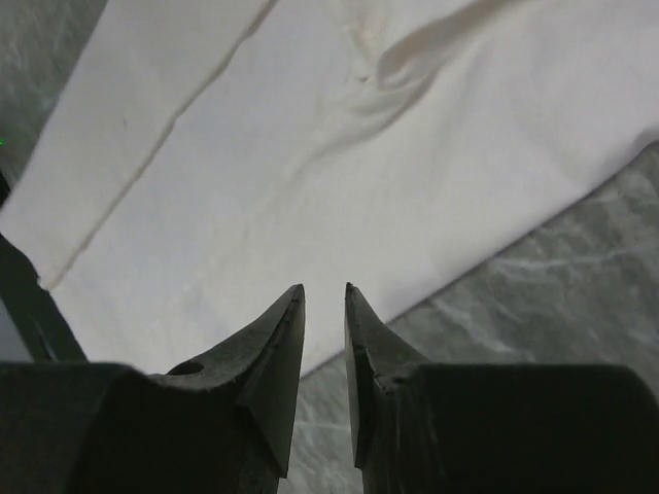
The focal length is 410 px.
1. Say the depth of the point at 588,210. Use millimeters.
approximately 169 millimeters
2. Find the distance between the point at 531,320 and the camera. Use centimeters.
approximately 19.0 centimeters
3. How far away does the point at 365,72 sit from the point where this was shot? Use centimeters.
approximately 19.7 centimeters
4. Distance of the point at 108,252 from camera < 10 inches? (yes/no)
no
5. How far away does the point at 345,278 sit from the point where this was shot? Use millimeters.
approximately 234 millimeters
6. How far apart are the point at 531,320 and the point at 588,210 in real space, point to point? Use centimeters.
approximately 5.6 centimeters
